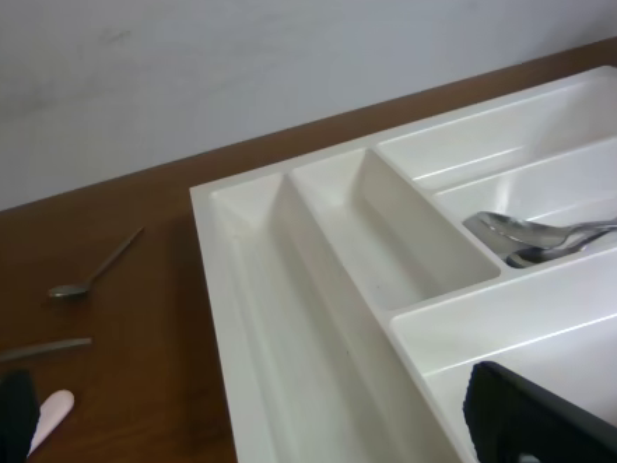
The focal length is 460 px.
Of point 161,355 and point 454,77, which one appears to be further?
point 454,77

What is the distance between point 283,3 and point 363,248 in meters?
0.324

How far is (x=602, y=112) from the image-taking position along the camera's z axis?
0.477 meters

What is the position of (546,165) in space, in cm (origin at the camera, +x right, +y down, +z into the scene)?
(18.2, -5.1, 37.2)

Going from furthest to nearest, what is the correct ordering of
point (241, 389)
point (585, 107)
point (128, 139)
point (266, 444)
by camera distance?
point (128, 139), point (585, 107), point (241, 389), point (266, 444)

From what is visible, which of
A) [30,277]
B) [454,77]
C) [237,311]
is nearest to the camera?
[237,311]

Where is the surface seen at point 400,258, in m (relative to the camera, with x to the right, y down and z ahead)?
(0.072, 0.021, 0.373)

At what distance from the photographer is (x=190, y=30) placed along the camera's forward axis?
0.516 m

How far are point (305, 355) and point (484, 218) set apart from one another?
17.3 centimetres

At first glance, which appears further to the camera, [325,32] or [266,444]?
[325,32]

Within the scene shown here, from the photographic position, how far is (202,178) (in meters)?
0.542

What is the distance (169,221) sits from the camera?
1.549 feet

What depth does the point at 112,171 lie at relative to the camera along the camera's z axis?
1.893 feet

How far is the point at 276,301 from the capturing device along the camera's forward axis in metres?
0.351

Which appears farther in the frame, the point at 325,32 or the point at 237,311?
the point at 325,32

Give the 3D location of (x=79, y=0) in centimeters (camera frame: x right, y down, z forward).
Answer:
(-25.0, -25.3, 46.6)

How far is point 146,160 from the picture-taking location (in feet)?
1.911

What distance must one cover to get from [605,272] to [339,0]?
42.2 centimetres

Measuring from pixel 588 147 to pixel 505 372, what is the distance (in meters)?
0.350

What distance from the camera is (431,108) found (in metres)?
0.595

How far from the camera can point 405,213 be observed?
1.237ft

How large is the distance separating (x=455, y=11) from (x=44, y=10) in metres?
0.495

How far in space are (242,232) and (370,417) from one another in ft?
0.675
